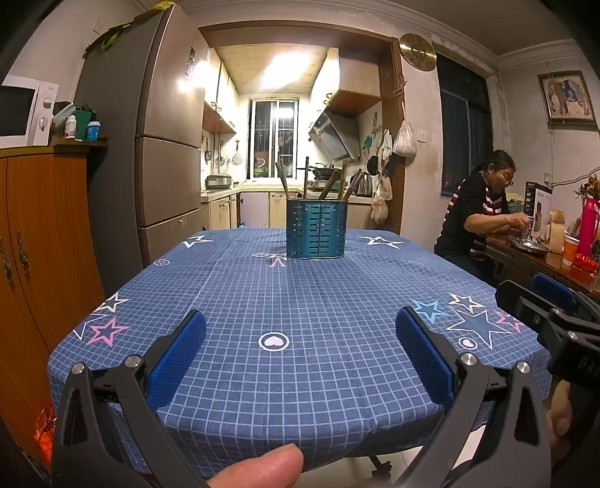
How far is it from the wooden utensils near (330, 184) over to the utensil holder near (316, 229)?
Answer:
About 10.9 centimeters
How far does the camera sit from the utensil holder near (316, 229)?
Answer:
About 53.4 centimeters
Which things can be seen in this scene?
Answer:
Table, tablecloth, utensil holder, fridge, microwave, wooden cabinet, window, framed picture, person, gripper.
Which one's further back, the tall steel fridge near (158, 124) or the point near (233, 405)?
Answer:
The tall steel fridge
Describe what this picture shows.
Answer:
A gripper is held over a table with a blue checked, star-patterned cloth and a utensil holder, with a kitchen behind it and a person busy at a counter on the right.
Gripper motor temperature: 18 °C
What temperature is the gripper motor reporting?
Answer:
The gripper motor is reporting 18 °C.
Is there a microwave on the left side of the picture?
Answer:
Yes, a white one.
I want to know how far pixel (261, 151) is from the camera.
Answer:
About 338.4 centimeters
